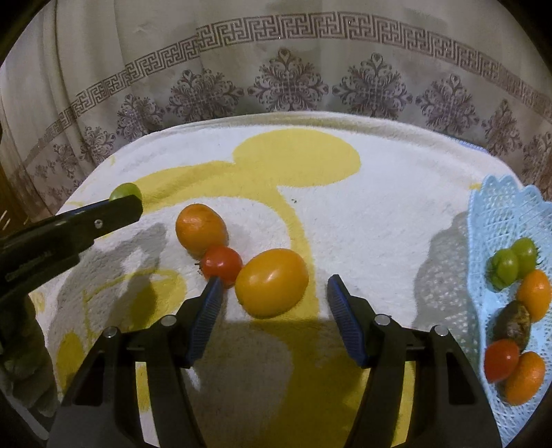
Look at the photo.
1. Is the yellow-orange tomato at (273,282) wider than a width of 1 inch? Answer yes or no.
yes
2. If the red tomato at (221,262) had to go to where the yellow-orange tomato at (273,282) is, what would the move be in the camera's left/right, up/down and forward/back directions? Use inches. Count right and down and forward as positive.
(1.3, 0.2, -0.9)
